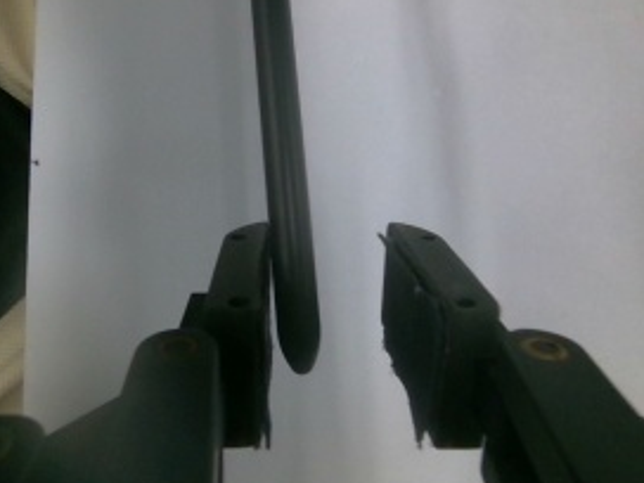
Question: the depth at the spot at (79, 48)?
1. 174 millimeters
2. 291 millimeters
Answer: 1. 174 millimeters

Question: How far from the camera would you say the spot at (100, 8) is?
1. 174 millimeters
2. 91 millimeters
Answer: 1. 174 millimeters

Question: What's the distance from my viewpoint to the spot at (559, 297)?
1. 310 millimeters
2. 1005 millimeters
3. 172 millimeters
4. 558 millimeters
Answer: 3. 172 millimeters

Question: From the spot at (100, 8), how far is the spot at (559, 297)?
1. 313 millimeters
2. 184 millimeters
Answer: 2. 184 millimeters

